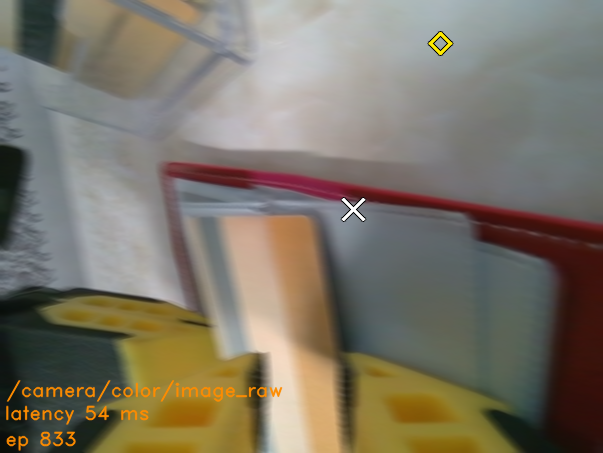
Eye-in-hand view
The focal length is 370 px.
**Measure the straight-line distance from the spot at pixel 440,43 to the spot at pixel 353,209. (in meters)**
0.039

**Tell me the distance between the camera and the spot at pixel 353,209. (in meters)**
0.090

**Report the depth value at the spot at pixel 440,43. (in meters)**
0.068

